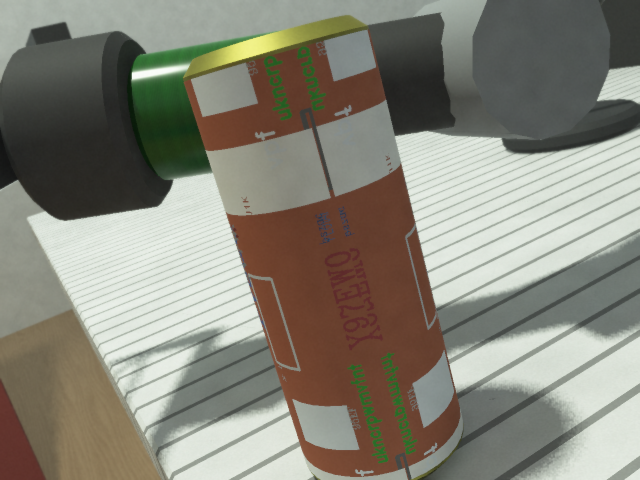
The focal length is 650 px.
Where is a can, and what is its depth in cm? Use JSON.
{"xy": [330, 247], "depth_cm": 16.7}
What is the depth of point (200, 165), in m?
0.250
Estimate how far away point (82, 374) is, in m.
2.379
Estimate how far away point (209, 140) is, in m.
0.172
